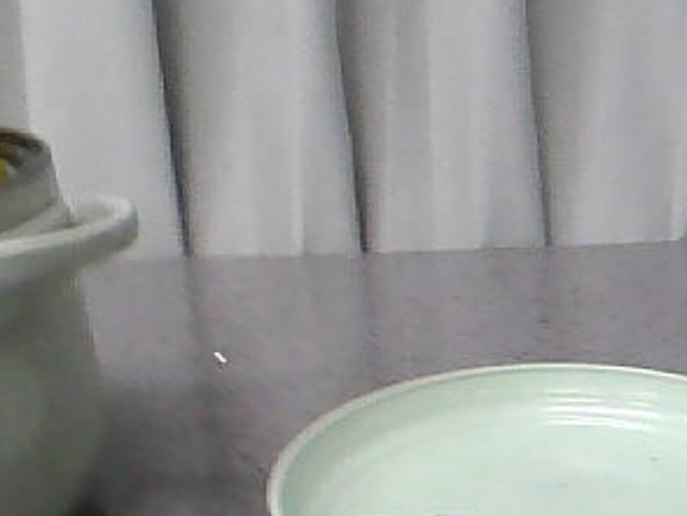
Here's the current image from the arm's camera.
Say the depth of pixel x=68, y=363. Somewhere near 40.9 centimeters.
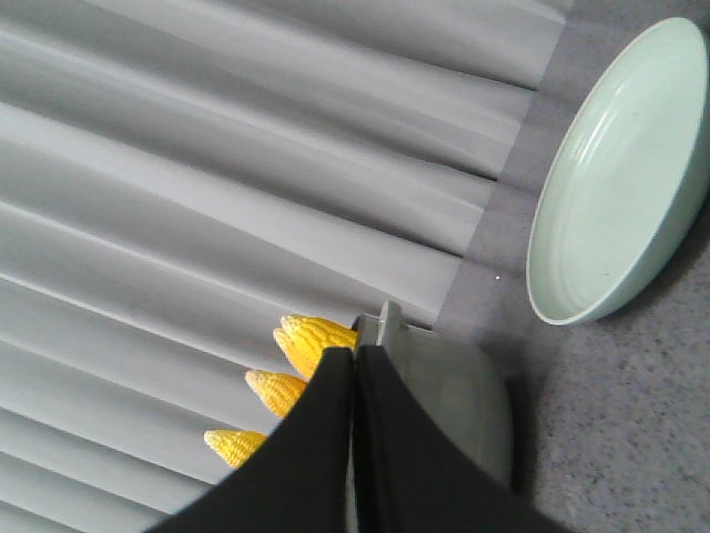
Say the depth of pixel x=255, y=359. Somewhere near 96.5 centimeters.
